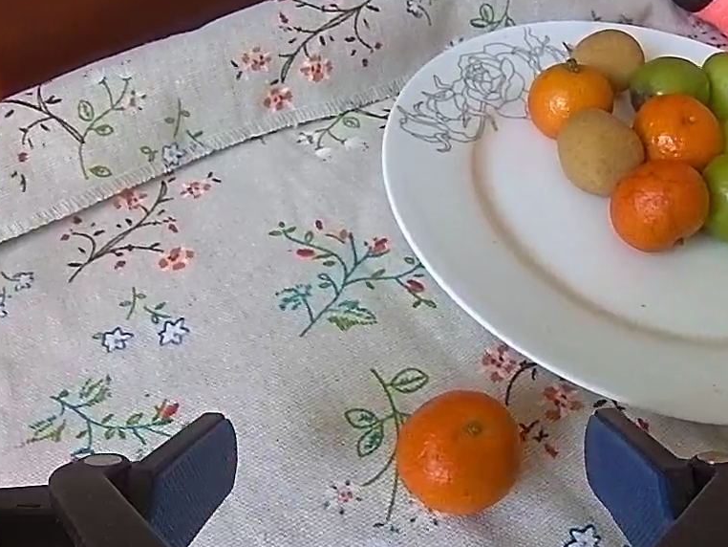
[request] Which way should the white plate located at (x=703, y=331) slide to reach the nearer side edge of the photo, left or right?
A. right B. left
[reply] A
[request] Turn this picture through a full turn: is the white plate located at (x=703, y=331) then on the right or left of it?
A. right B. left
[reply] A
